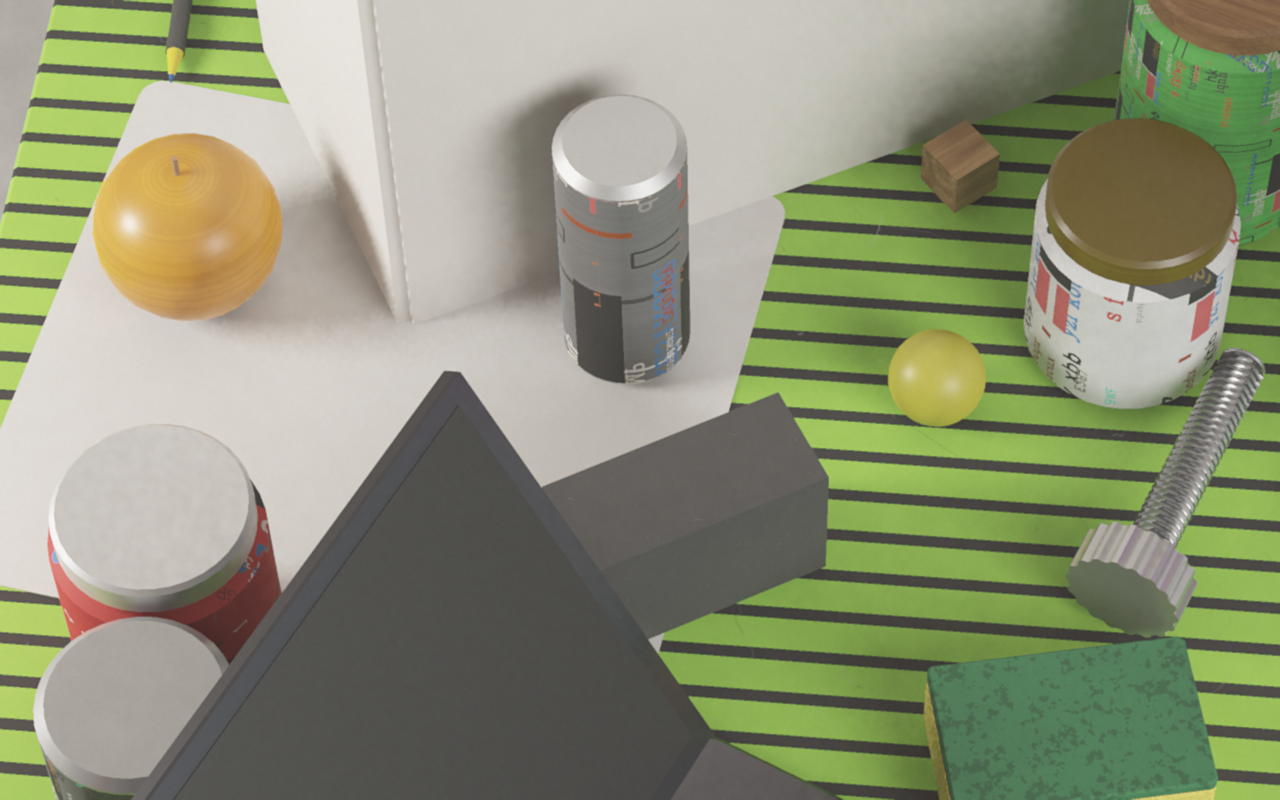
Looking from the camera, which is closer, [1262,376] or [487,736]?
[487,736]

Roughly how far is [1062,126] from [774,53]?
0.164 meters

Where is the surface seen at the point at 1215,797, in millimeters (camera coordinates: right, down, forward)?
(223, 154, 1492)

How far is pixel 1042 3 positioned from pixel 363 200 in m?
0.299

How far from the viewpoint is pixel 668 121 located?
1514 mm

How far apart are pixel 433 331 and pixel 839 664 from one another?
233mm

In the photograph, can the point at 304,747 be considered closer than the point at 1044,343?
Yes

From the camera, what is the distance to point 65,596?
4.739 feet

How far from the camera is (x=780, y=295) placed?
5.352 feet

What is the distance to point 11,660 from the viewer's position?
1.538m

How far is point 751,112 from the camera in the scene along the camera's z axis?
1606mm

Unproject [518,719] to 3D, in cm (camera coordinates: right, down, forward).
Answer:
(-4.5, 11.7, 141.8)

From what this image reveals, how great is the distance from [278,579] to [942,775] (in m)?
0.266

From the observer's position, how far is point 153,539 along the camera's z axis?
1.431m

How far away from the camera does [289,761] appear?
4.381 ft

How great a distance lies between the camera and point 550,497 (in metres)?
1.497

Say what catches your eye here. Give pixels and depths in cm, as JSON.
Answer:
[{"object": "ball", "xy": [937, 377], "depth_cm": 156.2}]

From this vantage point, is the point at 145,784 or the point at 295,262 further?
the point at 295,262
